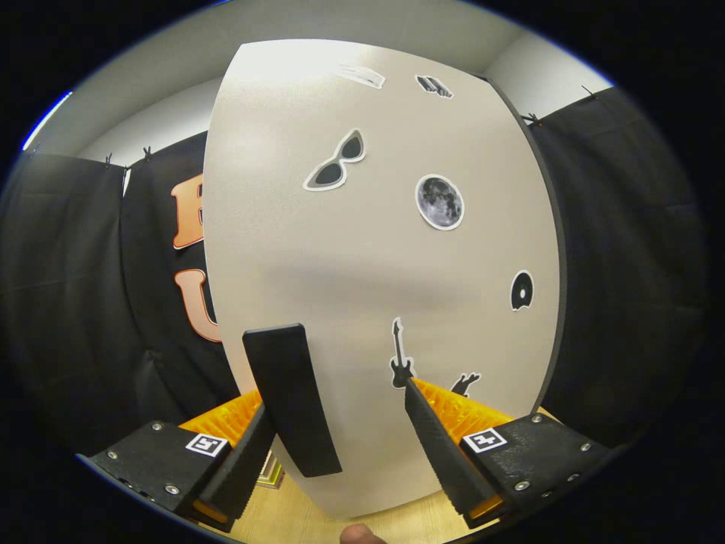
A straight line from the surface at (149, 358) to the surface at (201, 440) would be 973 mm long.
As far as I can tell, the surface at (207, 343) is 673 mm from the camera.
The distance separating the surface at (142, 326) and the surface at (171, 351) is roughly 176 mm.
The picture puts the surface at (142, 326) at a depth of 641 mm.
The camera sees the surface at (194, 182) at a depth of 656 mm.
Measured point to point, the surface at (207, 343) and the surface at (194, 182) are 637 mm apart.
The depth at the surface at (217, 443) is 59 mm.
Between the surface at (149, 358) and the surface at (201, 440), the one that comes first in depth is the surface at (201, 440).
